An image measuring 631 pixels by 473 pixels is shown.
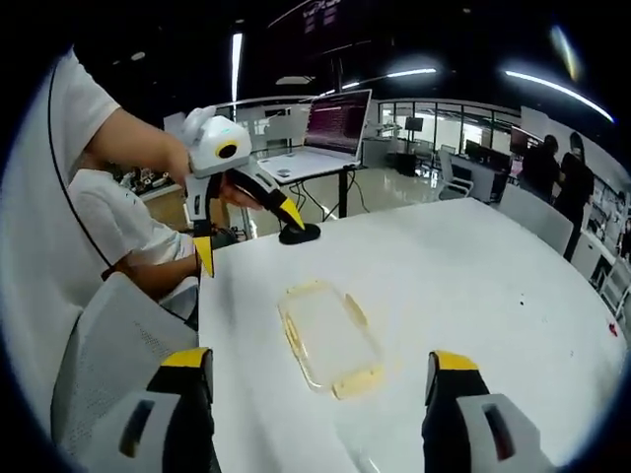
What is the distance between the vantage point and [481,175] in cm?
253.0

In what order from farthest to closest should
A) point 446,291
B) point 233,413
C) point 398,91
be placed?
point 398,91, point 446,291, point 233,413

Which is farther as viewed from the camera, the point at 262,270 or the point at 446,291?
the point at 262,270

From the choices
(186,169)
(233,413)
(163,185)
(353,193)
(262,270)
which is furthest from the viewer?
(353,193)

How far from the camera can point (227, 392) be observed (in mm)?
204

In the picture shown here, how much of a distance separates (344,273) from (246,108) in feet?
18.27

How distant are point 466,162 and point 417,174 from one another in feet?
5.22

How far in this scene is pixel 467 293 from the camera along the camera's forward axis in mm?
325

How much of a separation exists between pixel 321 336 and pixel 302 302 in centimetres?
7.7

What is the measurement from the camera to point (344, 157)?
1.975 feet

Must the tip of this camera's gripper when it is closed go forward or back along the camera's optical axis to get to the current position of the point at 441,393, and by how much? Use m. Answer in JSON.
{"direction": "back", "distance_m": 0.069}

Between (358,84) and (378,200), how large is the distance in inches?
170.72

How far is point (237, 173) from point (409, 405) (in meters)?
0.38

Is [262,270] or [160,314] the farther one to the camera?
[262,270]

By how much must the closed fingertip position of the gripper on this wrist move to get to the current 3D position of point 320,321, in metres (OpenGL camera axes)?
(-0.005, -0.053, -0.178)

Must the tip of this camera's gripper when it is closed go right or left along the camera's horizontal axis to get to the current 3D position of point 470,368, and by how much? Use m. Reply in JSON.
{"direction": "right", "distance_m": 0.062}

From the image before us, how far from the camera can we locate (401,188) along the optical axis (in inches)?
128.96

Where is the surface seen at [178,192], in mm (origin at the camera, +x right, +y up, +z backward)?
(-1155, 488, -1412)

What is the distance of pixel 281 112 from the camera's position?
14.226 feet

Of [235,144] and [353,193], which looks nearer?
[235,144]

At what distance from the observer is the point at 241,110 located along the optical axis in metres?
4.16

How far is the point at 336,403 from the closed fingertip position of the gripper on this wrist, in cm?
14.5

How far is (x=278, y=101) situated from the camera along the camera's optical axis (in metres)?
4.24

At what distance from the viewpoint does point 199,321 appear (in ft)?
0.98

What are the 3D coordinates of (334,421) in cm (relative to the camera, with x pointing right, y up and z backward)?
(2.0, -19.5, -17.8)

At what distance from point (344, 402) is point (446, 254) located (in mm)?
404

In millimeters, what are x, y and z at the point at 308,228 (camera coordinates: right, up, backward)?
(-22, 56, -511)
